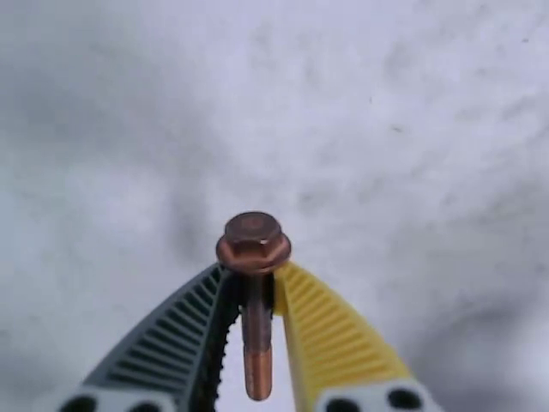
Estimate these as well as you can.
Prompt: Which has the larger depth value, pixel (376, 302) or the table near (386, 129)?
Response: Pixel (376, 302) is the farther one.

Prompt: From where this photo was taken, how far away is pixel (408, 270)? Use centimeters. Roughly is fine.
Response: I'd estimate 18 centimeters.

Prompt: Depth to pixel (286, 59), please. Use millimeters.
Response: 127 millimeters.

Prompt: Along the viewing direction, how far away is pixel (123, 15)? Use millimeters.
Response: I'd say 120 millimeters.

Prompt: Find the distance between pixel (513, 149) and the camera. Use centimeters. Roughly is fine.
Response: Roughly 14 centimeters from the viewpoint.

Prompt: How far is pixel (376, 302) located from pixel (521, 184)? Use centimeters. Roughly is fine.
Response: Estimated: 8 centimeters.

